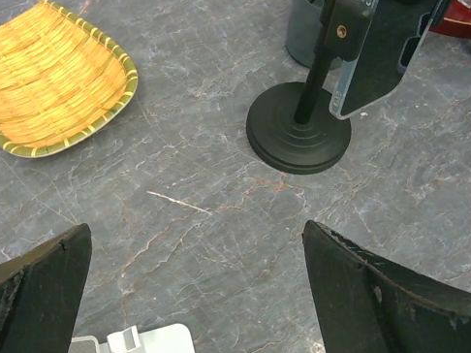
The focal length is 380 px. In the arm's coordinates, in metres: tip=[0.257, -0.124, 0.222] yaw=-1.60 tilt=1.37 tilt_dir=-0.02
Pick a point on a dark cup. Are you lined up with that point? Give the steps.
Dark cup: at (312, 10)
Where the gripper would land, going straight down: (202, 318)
Gap right in the image ≈ 0.114 m
Gap up in the image ≈ 0.284 m
Image right, in the arm's axes = (cos(yaw), sin(yaw)) = (cos(-1.60), sin(-1.60)) = (-0.029, -1.000)
Image up, in the arm's axes = (-sin(yaw), cos(yaw)) = (1.000, -0.029)
Move = gap right × image right + gap up × image up = 0.114 × (-0.029, -1.000) + 0.284 × (1.000, -0.029) = (0.281, -0.122) m
New position = tip + move = (0.257, -0.124) + (0.281, -0.122) = (0.538, -0.246) m
Distance to move = √(0.281² + (-0.122)²) = 0.306 m
Lined up (within 0.02 m)? 0.306 ≥ 0.02, so no
